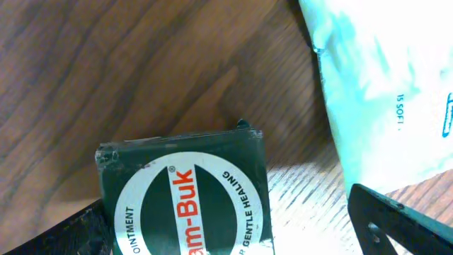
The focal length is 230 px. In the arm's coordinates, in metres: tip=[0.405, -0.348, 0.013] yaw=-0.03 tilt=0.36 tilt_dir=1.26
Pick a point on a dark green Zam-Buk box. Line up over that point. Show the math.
Dark green Zam-Buk box: pixel (185, 181)
Spot straight below the gripper: (224, 210)
Error right in the image ≈ -0.015 m
Error up in the image ≈ 0.016 m
Image right, in the arm's axes = (cos(yaw), sin(yaw)) = (cos(-0.03), sin(-0.03)) = (1.000, -0.030)
Image up, in the arm's axes = (-sin(yaw), cos(yaw)) = (0.030, 1.000)
Move = error right × image right + error up × image up = -0.015 × (1.000, -0.030) + 0.016 × (0.030, 1.000) = (-0.015, 0.016) m
Goal = tip + move = (0.405, -0.348) + (-0.015, 0.016) = (0.390, -0.332) m
Length of the move = √((-0.015)² + 0.016²) = 0.022 m
Already lined up (within 0.02 m)? 0.022 ≥ 0.02, so no
